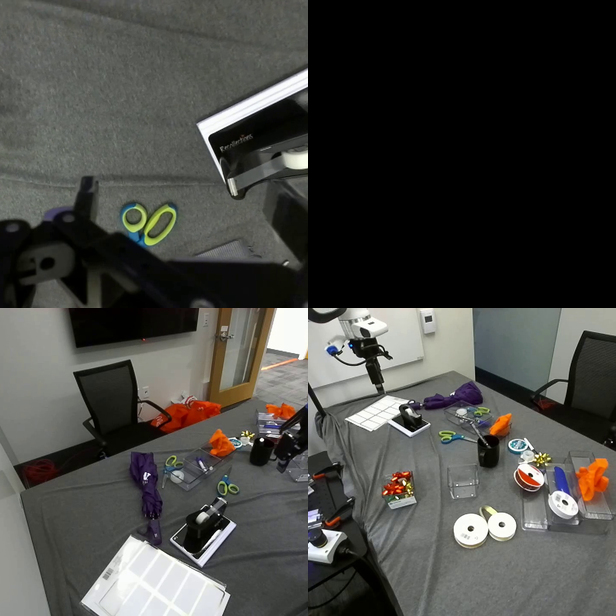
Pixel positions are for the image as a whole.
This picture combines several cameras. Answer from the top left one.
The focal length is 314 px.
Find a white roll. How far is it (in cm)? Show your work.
Location: (301, 157)
Endpoints: (299, 147), (306, 168)
Span in the image = √((306 - 299)² + (168 - 147)²) = 22 px
True span ≈ 2.8 cm
Depth = focal length × true span / span in the image = 314 × 2.8 / 22 = 40.0 cm
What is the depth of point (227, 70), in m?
0.422
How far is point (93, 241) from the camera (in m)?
0.095
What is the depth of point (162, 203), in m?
0.503
